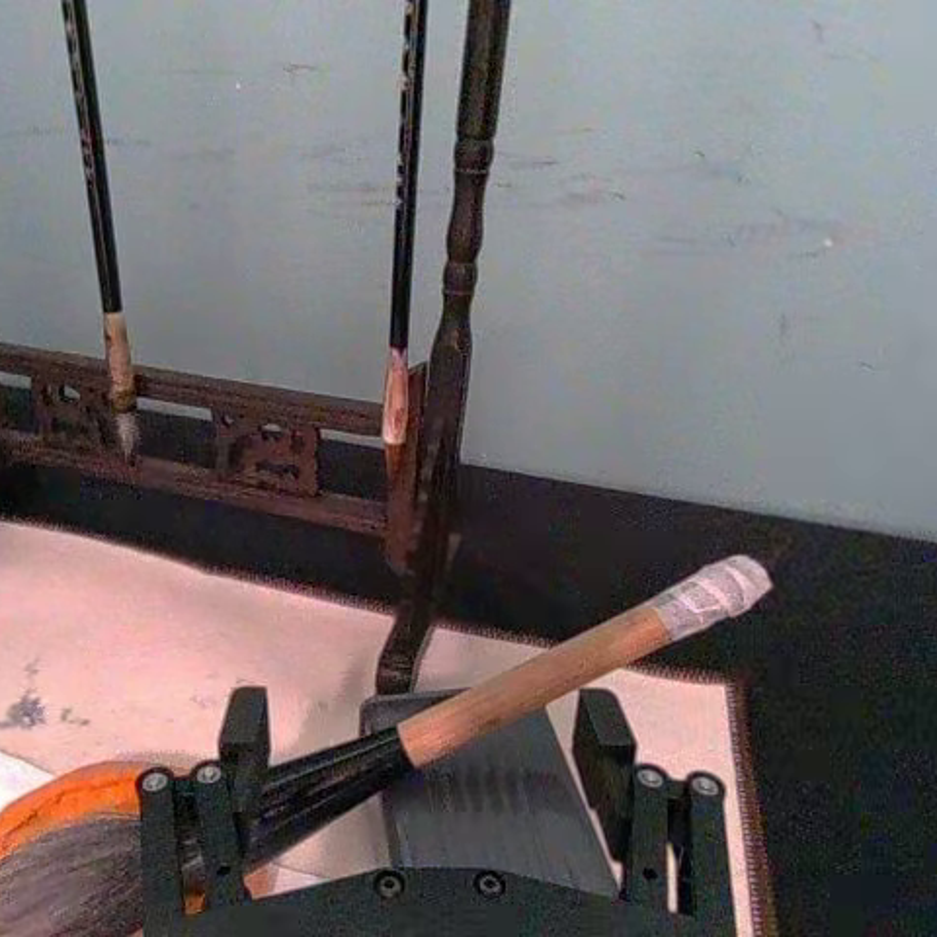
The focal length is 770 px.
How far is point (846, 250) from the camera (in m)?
0.38
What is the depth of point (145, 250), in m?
0.49
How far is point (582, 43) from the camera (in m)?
0.36
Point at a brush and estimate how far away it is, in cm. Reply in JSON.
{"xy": [51, 869], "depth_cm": 21.4}
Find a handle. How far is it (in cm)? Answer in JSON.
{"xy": [729, 586], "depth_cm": 21.6}
